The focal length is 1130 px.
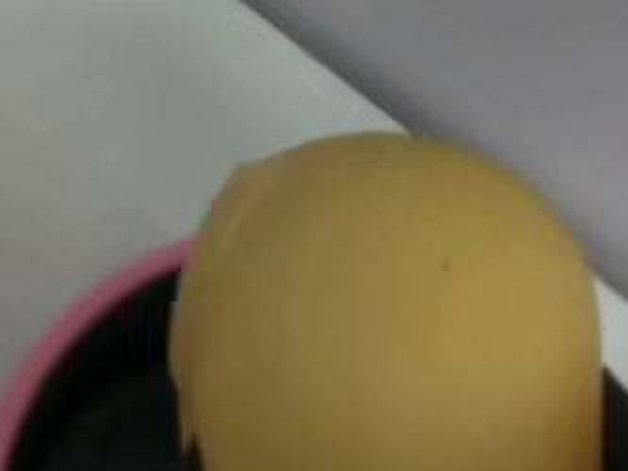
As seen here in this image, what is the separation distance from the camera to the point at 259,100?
25.7cm

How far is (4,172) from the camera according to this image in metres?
0.237

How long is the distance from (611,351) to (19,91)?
0.140 meters

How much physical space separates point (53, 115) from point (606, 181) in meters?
0.119

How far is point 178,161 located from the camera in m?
0.248

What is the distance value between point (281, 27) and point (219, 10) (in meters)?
0.016

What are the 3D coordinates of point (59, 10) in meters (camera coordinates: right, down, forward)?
(-0.054, -0.048, 0.251)

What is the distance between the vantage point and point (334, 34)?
26.3cm

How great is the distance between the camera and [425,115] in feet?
0.870

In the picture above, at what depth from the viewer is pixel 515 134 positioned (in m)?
0.252

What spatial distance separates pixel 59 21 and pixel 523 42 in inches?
3.92

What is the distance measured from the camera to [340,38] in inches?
10.36

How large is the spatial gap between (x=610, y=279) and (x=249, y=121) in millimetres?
93

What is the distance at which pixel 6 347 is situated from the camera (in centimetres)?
22.5

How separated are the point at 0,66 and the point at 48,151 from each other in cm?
2.1

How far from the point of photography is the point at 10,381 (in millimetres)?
223

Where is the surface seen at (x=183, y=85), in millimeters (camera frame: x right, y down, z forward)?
(-28, -33, 253)

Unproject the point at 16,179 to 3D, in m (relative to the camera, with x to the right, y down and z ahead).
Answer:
(-0.060, -0.011, 0.237)
